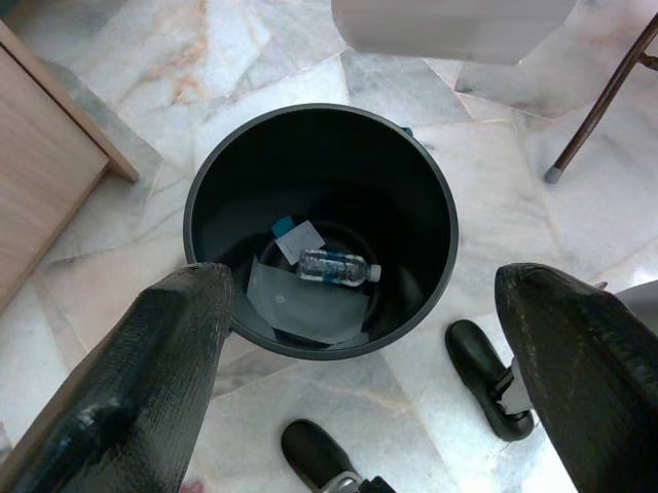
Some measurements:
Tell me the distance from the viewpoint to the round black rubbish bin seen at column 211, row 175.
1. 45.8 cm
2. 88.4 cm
1
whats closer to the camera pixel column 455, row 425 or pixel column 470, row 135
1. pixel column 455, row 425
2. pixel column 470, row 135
1
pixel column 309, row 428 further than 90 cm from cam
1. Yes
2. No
2
